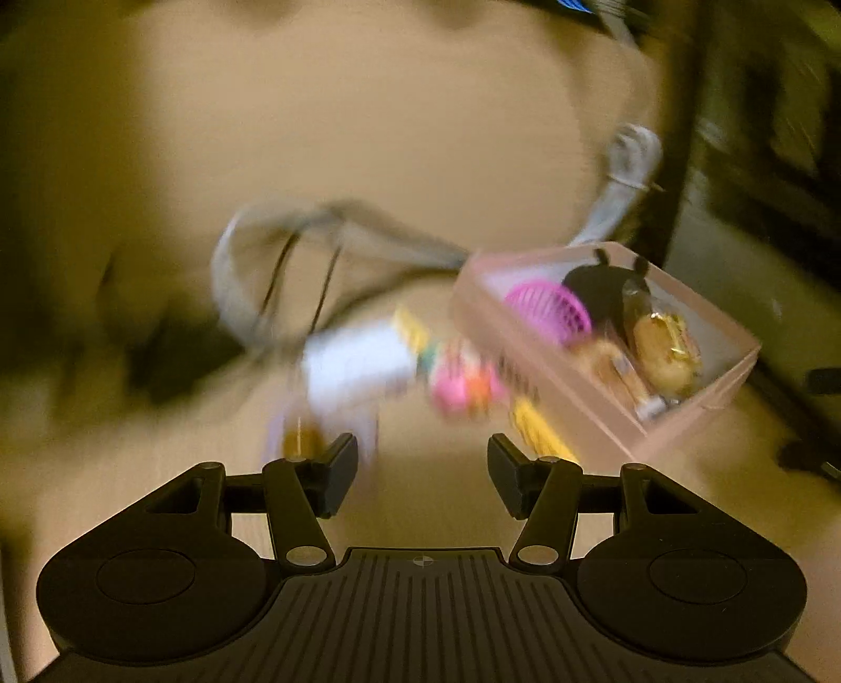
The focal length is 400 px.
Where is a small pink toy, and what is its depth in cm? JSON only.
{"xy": [465, 382], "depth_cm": 25.9}
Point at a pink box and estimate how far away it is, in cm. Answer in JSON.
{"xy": [605, 437], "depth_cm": 20.9}
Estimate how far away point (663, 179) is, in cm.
36.2
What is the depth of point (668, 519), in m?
0.064
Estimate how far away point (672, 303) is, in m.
0.331
